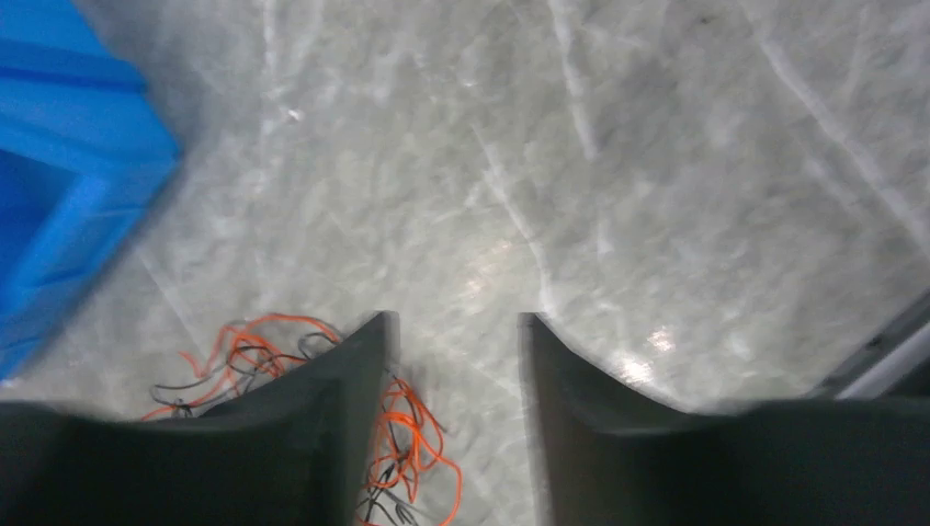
How far sideways must you move the gripper to be aligned with the smooth blue plastic bin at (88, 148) in mm? Return JSON. Positive means right.

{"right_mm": -174}

how much further does the gripper need to advance to be level with the smooth blue plastic bin
[mm] Return JSON.

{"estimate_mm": 99}

